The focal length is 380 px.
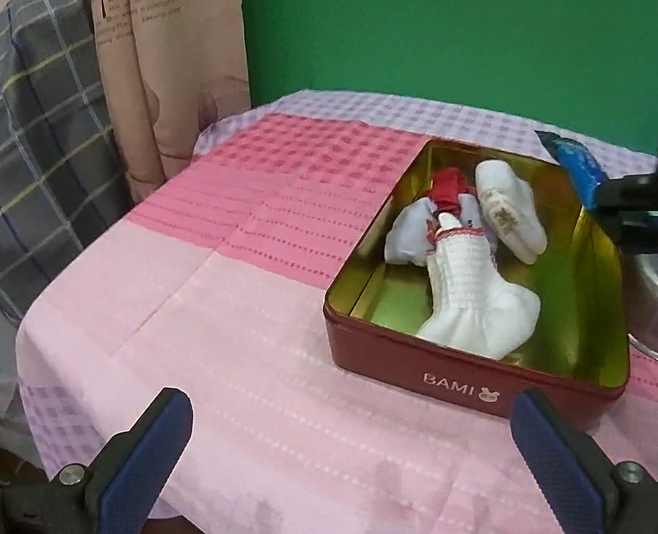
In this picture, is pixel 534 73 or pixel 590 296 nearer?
pixel 590 296

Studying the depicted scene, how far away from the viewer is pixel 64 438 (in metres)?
0.341

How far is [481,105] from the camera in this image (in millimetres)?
532

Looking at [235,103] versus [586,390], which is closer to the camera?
[586,390]

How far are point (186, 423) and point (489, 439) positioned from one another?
6.45 inches

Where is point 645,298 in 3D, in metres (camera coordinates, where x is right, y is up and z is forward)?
(0.227, -0.021, 0.207)

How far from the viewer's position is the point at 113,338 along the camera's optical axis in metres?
0.269

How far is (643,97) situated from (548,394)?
0.517 metres

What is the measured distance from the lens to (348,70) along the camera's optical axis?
61.0 cm

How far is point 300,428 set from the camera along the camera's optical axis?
0.206m

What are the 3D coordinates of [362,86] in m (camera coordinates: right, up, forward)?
(0.054, 0.317, 0.619)

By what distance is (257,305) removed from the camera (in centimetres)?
28.1

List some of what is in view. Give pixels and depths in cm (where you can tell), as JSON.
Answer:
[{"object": "white ribbed sock", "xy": [470, 295], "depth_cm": 20.9}, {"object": "red tin", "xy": [470, 385], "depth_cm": 18.6}, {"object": "packet", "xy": [576, 164]}, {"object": "cream sock", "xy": [511, 207], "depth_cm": 25.4}]

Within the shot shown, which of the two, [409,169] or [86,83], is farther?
[86,83]

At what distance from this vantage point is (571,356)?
218 mm

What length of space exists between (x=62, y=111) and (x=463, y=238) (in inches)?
32.28

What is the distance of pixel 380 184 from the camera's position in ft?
1.272

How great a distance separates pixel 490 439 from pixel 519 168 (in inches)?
9.96
